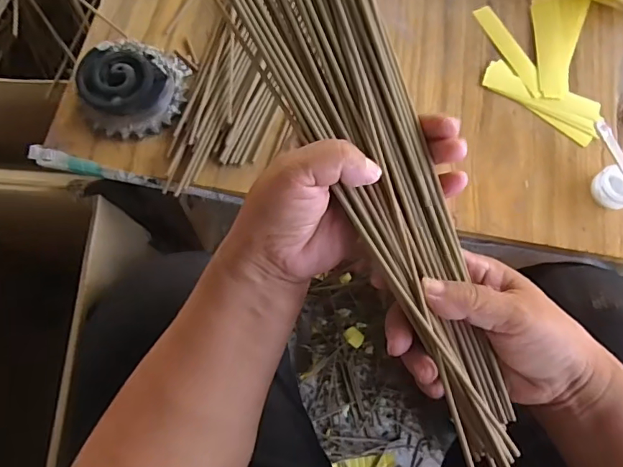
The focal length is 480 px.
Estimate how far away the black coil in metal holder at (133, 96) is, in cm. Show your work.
Edge pixels: (74, 79), (192, 79)
Physical span ≈ 9.8 cm
Apparent span = 192 - 74 = 118 px
Depth = focal length × physical span / apparent span = 480 × 9.8 / 118 = 39.9 cm
